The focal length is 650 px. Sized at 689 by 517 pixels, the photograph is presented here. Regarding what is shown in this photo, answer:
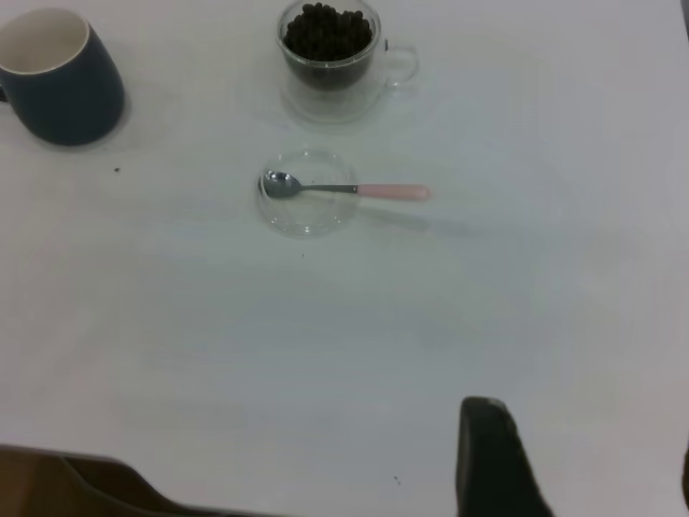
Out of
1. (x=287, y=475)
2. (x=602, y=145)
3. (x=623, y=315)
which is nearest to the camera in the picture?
(x=287, y=475)

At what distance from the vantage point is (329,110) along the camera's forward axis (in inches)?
23.49

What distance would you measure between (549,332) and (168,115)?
1.239 ft

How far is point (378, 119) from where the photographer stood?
592 mm

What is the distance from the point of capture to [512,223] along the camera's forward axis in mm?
539

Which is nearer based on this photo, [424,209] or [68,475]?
[68,475]

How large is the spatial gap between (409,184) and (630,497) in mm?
286

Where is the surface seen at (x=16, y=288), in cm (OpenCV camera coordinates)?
(-25.2, 1.9, 51.7)

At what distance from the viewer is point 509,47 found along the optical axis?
628 mm

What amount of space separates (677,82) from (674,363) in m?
0.278

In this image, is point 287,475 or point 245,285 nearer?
point 287,475

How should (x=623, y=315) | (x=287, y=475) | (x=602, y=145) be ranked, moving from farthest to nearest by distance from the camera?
(x=602, y=145)
(x=623, y=315)
(x=287, y=475)

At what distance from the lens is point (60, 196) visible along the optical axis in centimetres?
55.7

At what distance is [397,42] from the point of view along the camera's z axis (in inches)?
24.99

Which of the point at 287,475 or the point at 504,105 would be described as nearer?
the point at 287,475

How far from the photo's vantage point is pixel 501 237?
0.533 m

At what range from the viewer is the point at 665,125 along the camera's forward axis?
0.583 m

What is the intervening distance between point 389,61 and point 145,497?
1.412 ft

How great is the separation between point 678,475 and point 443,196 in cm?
26.7

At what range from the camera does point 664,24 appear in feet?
2.098

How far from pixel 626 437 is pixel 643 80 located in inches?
13.23

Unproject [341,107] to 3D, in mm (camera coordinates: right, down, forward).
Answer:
(3, -143, 597)

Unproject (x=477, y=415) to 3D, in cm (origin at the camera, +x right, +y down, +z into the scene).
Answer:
(2.4, 2.6, 11.5)
